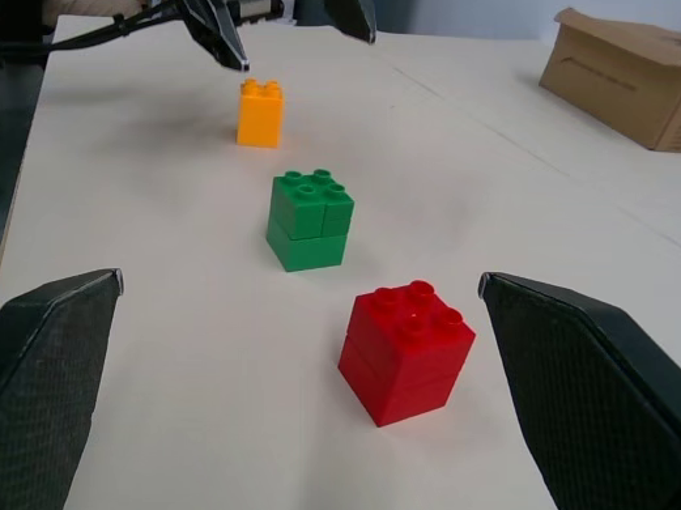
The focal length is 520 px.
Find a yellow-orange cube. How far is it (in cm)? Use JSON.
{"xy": [260, 113], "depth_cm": 35.8}
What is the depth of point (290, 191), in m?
0.24
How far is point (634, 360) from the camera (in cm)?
6.3
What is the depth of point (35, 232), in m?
0.26
